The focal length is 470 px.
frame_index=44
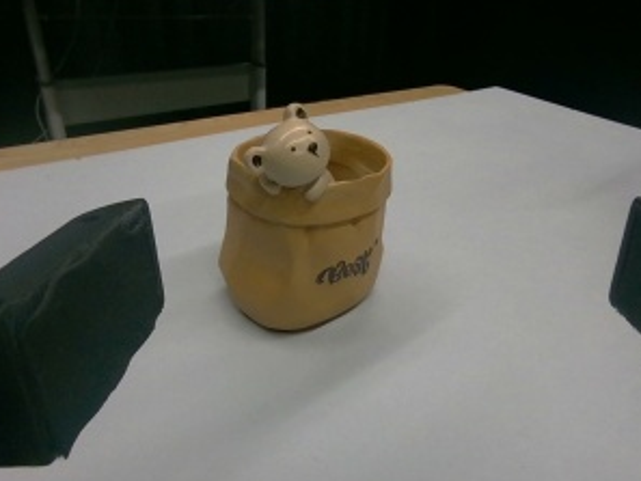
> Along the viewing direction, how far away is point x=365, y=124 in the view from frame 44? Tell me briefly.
Roughly 20.5 inches.
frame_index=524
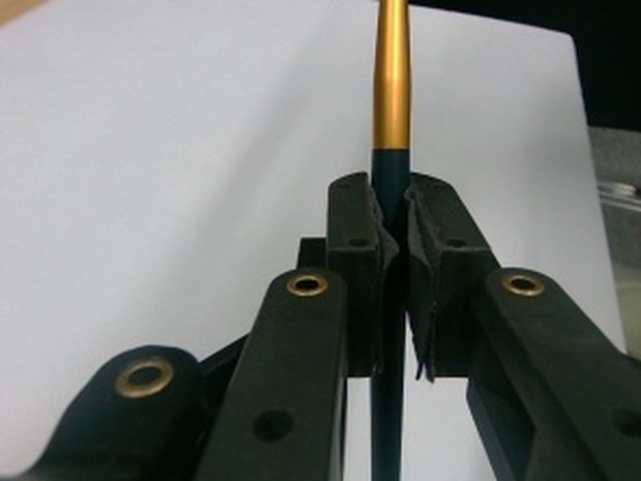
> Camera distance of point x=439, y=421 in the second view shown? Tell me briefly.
About 7.7 inches.
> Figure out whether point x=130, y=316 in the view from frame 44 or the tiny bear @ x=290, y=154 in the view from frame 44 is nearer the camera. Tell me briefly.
Point x=130, y=316 in the view from frame 44.
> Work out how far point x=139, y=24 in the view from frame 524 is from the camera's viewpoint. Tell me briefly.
17.3 inches, roughly.
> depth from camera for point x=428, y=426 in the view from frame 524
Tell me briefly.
Looks like 7.6 inches.
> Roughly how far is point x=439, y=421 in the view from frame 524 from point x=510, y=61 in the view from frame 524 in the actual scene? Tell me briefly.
Just about 13.6 inches.
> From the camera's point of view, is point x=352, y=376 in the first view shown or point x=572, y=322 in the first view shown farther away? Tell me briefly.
Point x=572, y=322 in the first view shown, I'd say.
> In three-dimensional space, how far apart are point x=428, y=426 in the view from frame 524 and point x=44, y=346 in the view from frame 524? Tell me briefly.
That's roughly 6.8 inches.
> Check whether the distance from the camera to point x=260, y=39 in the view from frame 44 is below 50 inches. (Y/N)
N
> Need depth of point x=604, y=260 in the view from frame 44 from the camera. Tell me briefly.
Roughly 12.0 inches from the viewpoint.
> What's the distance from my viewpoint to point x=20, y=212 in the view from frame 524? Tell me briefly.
Estimated at 10.8 inches.
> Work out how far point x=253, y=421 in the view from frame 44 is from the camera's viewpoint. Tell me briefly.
Point x=253, y=421 in the view from frame 44 sits about 7.4 inches away.
